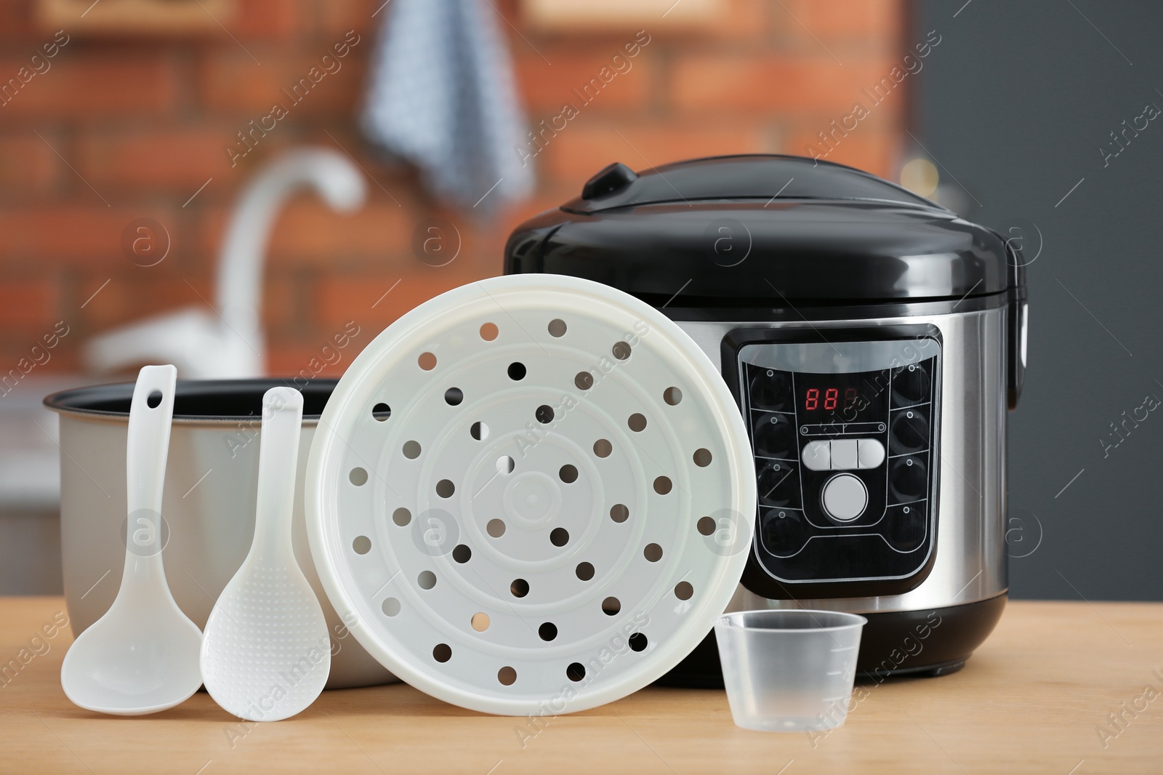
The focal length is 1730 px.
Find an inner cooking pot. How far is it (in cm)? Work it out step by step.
Pixel: (187, 498)
Edge pixels: (44, 404), (393, 680)
Size in the image = sqrt((393 - 44)^2 + (680 - 404)^2) = 445 px
Physical size: about 23.0 cm
Depth = focal length * physical size / size in the image = 1730 * 23.0 / 445 = 89.4 cm
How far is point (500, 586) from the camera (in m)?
0.884
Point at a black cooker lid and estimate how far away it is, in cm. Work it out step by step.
Pixel: (761, 235)
Edge pixels: (520, 228), (1005, 249)
Size in the image = sqrt((1005 - 520)^2 + (249 - 228)^2) = 485 px
Physical size: about 25.9 cm
Depth = focal length * physical size / size in the image = 1730 * 25.9 / 485 = 92.4 cm
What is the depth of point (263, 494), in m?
0.873
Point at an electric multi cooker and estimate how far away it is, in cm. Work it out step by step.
Pixel: (831, 378)
Edge pixels: (695, 164), (988, 629)
Size in the image = sqrt((988 - 695)^2 + (629 - 164)^2) = 550 px
Physical size: about 29.2 cm
Depth = focal length * physical size / size in the image = 1730 * 29.2 / 550 = 91.8 cm
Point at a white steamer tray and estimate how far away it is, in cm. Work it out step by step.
Pixel: (529, 495)
Edge pixels: (313, 554), (746, 439)
Size in the image = sqrt((746 - 313)^2 + (554 - 439)^2) = 448 px
Physical size: about 22.8 cm
Depth = focal length * physical size / size in the image = 1730 * 22.8 / 448 = 88.0 cm
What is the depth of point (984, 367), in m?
0.954
